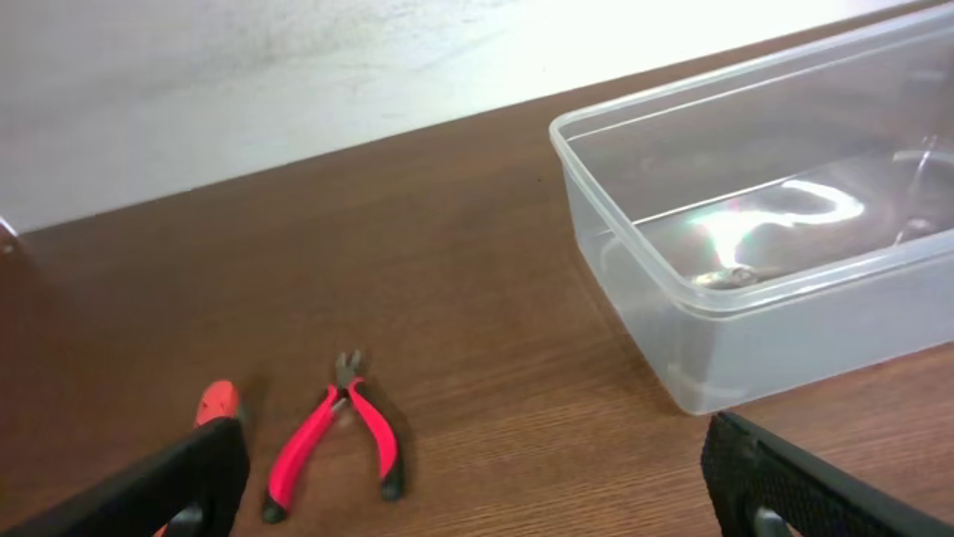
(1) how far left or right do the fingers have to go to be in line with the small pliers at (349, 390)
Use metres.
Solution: left: 0.079
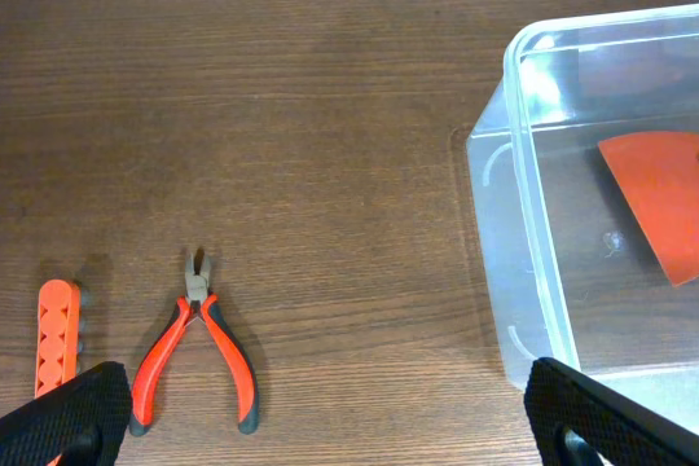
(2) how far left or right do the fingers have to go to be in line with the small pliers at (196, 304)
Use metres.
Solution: left: 0.083
